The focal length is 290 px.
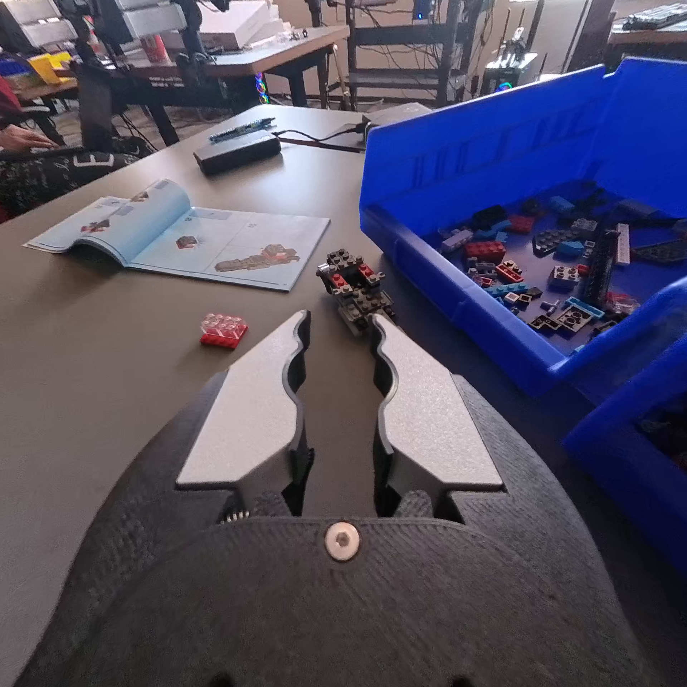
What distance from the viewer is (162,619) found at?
4.1 centimetres

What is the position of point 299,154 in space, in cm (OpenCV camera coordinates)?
(-7.1, -30.5, 46.7)

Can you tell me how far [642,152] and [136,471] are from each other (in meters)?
0.458

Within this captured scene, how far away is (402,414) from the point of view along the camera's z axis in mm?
80

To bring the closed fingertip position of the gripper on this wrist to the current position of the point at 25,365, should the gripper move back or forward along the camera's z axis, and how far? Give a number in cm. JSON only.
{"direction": "forward", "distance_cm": 8.8}

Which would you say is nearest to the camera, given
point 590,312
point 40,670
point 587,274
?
point 40,670

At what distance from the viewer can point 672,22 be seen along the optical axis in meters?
1.152

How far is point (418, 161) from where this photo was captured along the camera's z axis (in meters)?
0.247

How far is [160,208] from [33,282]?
15.5cm

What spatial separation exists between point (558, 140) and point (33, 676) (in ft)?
1.456

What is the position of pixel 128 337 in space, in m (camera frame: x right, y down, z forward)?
(-0.186, -0.005, 0.250)

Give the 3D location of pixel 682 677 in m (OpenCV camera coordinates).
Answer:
(0.130, 0.128, 0.111)

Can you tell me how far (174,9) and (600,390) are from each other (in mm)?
1487

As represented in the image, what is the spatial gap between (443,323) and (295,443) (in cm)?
18.5

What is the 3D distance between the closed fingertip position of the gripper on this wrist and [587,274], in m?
0.221

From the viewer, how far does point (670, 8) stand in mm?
1222

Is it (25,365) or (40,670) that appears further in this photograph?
(25,365)

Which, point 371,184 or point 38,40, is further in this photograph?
point 38,40

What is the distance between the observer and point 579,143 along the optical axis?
30.9cm

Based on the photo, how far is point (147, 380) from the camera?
221 millimetres

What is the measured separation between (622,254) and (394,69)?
3.490 meters

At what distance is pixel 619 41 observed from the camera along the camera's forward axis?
3.778ft

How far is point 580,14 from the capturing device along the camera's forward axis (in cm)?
215.8

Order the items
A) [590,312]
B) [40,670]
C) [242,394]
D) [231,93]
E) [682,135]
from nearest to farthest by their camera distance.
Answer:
[40,670] → [242,394] → [590,312] → [682,135] → [231,93]

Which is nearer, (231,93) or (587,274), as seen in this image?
(587,274)

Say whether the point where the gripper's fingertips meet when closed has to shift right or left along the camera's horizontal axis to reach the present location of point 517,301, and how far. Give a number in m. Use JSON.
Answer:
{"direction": "right", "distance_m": 0.138}

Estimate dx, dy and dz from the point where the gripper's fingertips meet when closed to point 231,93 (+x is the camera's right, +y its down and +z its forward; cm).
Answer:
(-41.5, -91.3, 91.7)
